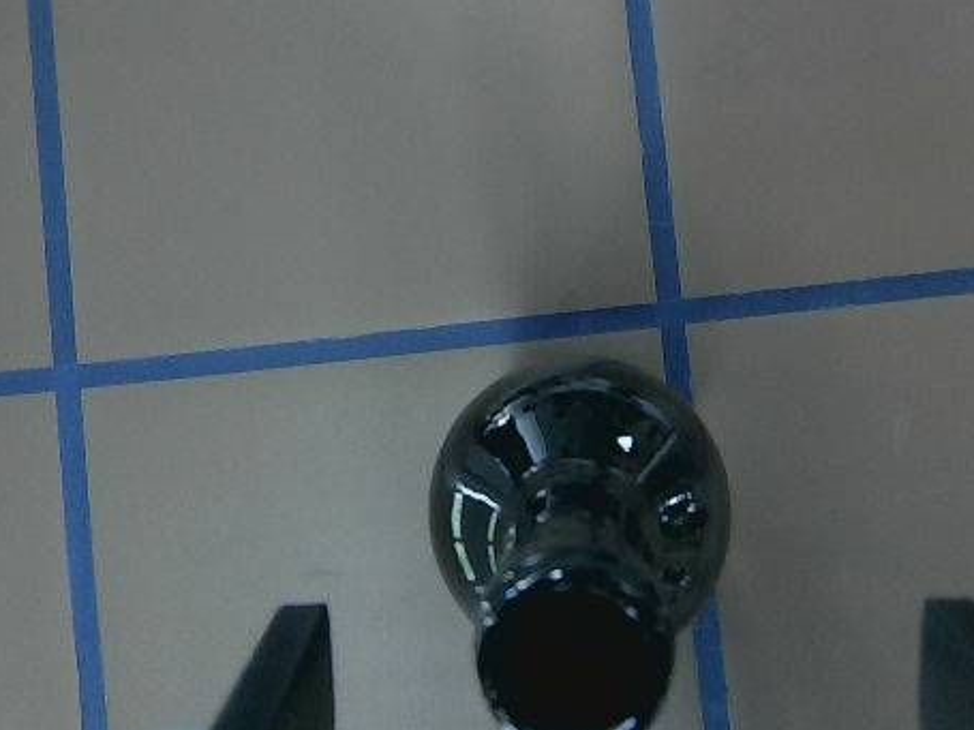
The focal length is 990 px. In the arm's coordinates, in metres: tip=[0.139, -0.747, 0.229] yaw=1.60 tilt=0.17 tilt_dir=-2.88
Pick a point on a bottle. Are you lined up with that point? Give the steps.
Bottle: at (576, 502)
Spot straight below the gripper: (619, 626)
Error right in the picture ≈ -0.008 m
Error up in the picture ≈ 0.016 m
Picture right, in the arm's axes = (cos(yaw), sin(yaw)) = (cos(1.60), sin(1.60)) = (-0.029, 1.000)
Picture up, in the arm's axes = (-sin(yaw), cos(yaw)) = (-1.000, -0.029)
Move = error right × picture right + error up × picture up = -0.008 × (-0.029, 1.000) + 0.016 × (-1.000, -0.029) = (-0.016, -0.008) m
Target = tip + move = (0.139, -0.747) + (-0.016, -0.008) = (0.123, -0.755) m
Length of the move = √((-0.016)² + (-0.008)²) = 0.018 m
Lined up (within 0.02 m)? 0.018 < 0.02, so yes
